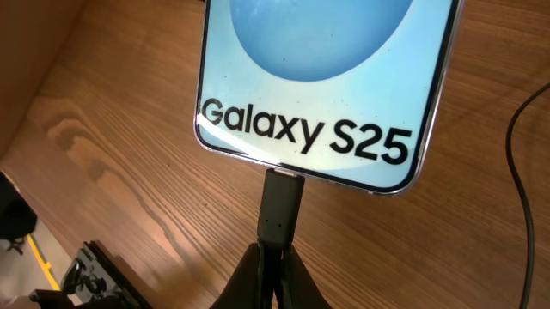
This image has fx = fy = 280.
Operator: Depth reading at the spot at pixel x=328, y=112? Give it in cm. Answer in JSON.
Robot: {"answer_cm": 7.8}
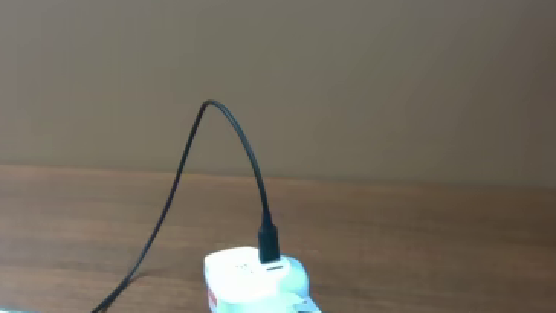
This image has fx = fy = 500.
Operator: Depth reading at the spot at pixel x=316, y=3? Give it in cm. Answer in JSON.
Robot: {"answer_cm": 57.2}
